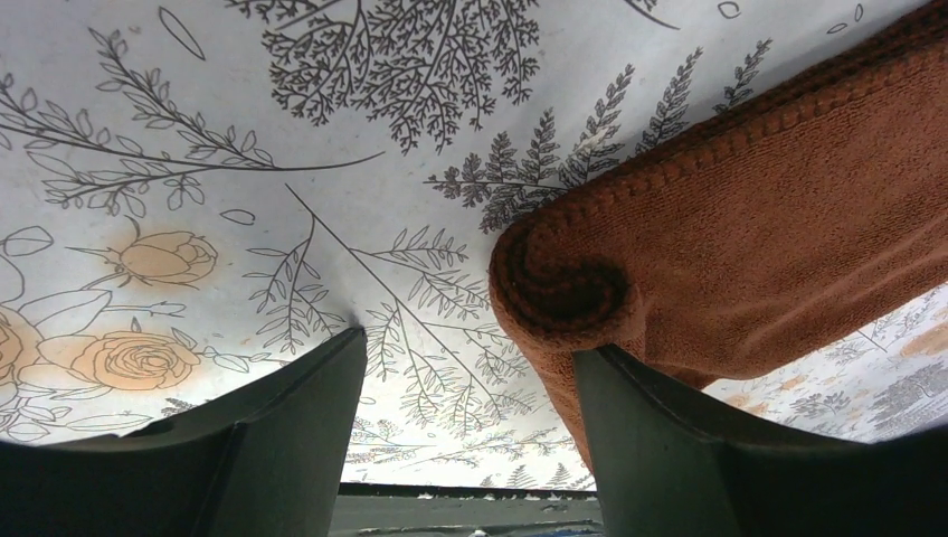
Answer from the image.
Prompt: Current distance from fingertips to the brown towel seen at <719, 257>? Measure in m.
Response: roughly 0.081m

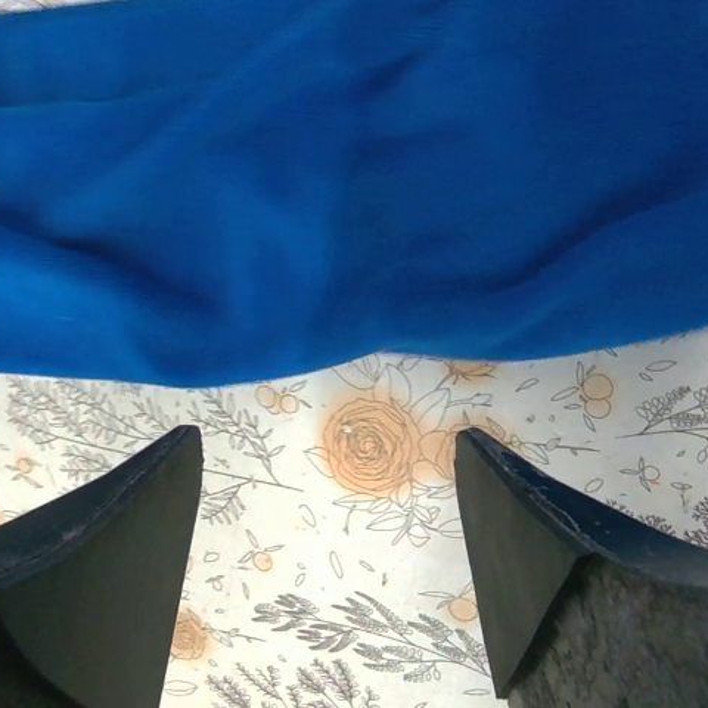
Prompt: Current distance from fingertips to the blue towel seen at <179, 192>? Measure in m.
Response: roughly 0.138m

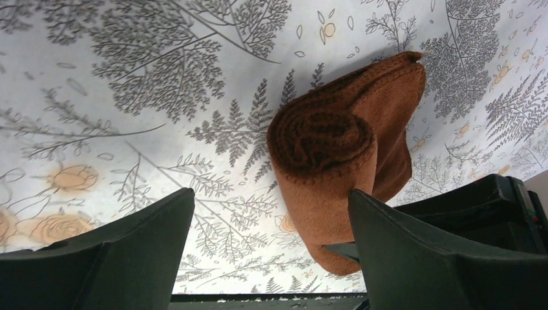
Prompt: Current distance from fingertips to the brown towel seen at <337, 145>? Measure in m.
Response: roughly 0.044m

